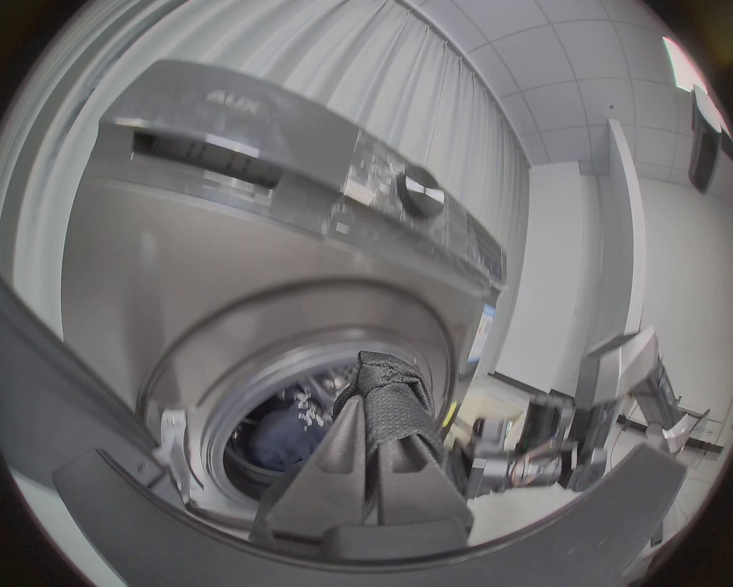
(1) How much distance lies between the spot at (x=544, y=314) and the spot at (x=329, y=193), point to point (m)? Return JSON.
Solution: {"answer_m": 2.6}
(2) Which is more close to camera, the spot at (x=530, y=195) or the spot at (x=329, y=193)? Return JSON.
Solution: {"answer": "spot at (x=329, y=193)"}
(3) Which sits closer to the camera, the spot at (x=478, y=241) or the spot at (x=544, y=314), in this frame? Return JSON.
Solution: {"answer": "spot at (x=478, y=241)"}
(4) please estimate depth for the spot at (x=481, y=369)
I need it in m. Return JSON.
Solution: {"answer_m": 1.8}
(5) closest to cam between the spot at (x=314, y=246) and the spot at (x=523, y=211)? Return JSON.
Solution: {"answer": "spot at (x=314, y=246)"}
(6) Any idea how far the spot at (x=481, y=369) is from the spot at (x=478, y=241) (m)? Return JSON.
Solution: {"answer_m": 2.1}
